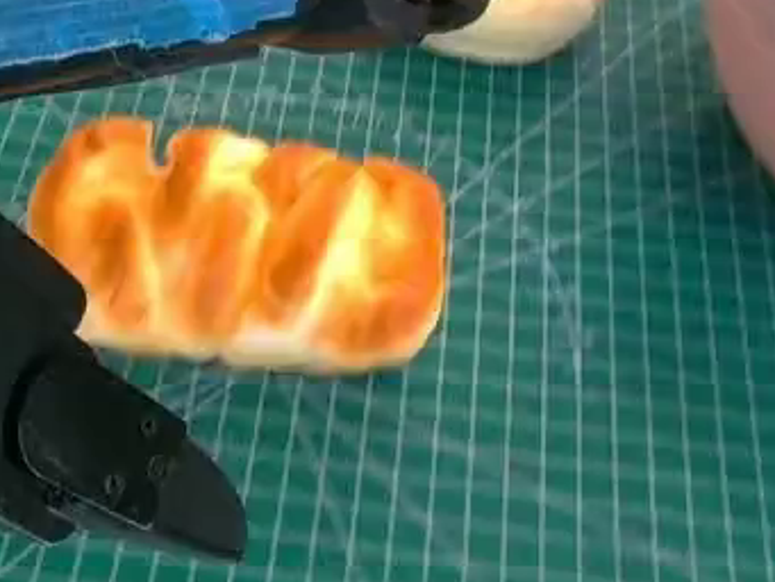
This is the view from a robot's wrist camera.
Prompt: The bread seen at 246,255: how wide? Give it in m.
Response: 0.058

Prompt: Longest side of the bread seen at 246,255 — how long? Give it in m.
Response: 0.105

Prompt: Work out how far the bread seen at 246,255 is from the camera's viewpoint. Give it in m.
Response: 0.218

